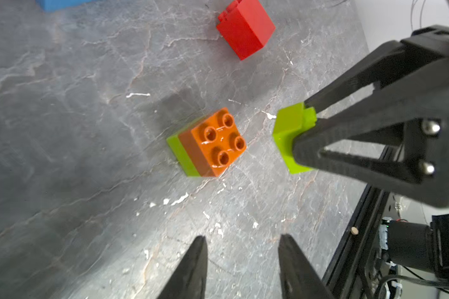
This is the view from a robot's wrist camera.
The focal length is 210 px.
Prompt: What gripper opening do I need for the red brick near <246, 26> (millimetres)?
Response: About 44 mm.

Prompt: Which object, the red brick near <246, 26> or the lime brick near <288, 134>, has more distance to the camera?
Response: The red brick.

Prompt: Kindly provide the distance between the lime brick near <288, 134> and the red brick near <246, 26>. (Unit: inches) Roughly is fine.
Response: About 4 in.

